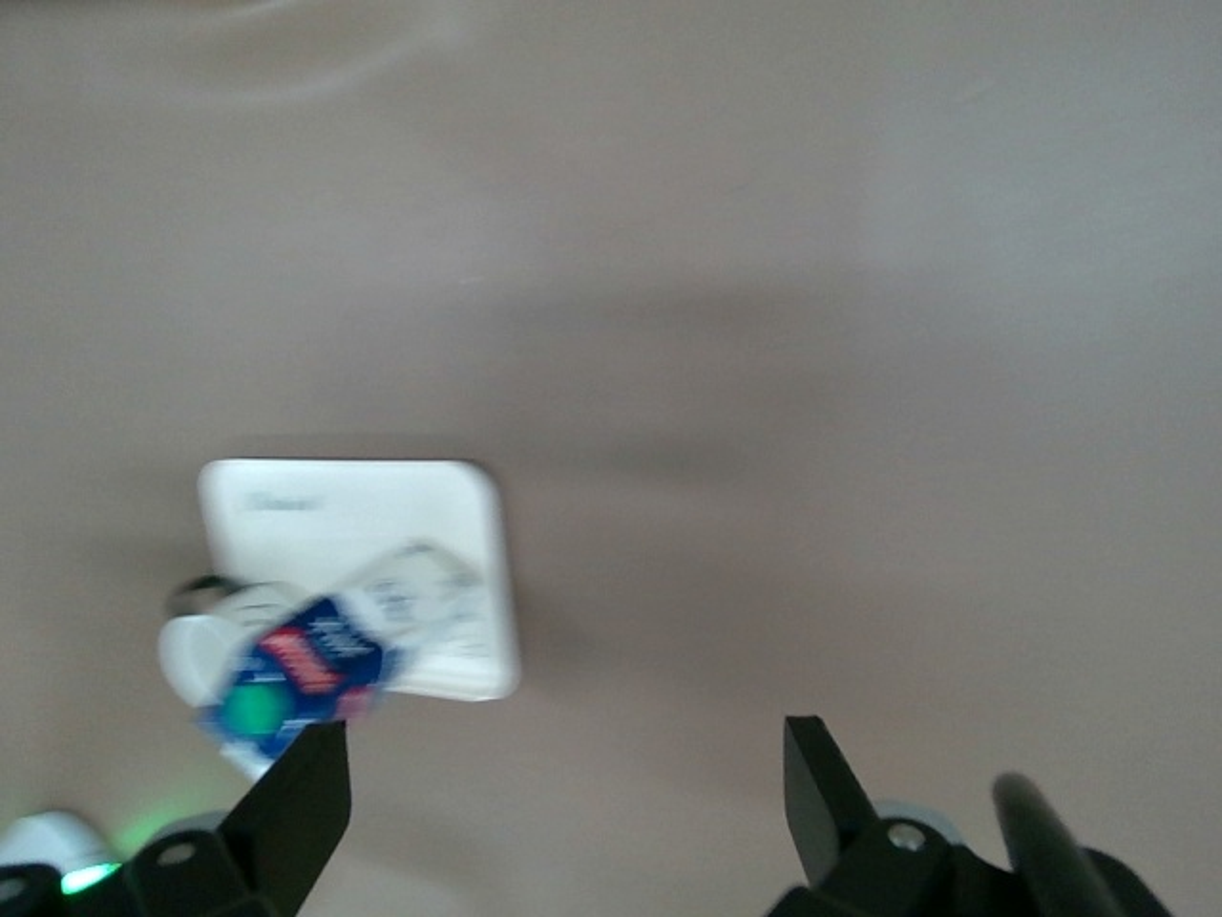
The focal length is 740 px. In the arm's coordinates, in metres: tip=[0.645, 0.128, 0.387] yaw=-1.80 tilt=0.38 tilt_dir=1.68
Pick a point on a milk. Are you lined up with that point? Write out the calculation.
Milk: at (294, 679)
Going straight down, the gripper lands at: (791, 421)
Error right in the image ~ -0.293 m
Error up in the image ~ -0.157 m
Image right, in the arm's axes = (cos(yaw), sin(yaw)) = (cos(-1.80), sin(-1.80)) = (-0.227, -0.974)
Image up, in the arm's axes = (-sin(yaw), cos(yaw)) = (0.974, -0.227)
Move = error right * image right + error up * image up = -0.293 * (-0.227, -0.974) + (-0.157) * (0.974, -0.227) = (-0.086, 0.321) m
New position = tip + move = (0.645, 0.128) + (-0.086, 0.321) = (0.559, 0.449) m
Distance to move = sqrt((-0.086)**2 + 0.321**2) = 0.332 m
Lined up (within 0.02 m)? 0.332 >= 0.02, so no
